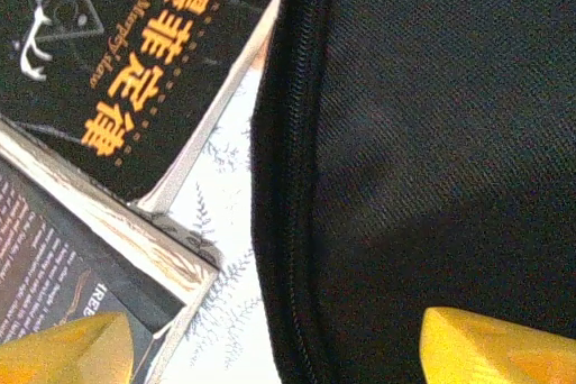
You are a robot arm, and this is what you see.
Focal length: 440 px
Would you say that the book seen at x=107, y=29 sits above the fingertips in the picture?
yes
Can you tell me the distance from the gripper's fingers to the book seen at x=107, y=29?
8.5 inches
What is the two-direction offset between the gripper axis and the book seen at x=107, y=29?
left by 3.7 inches, up by 1.4 inches
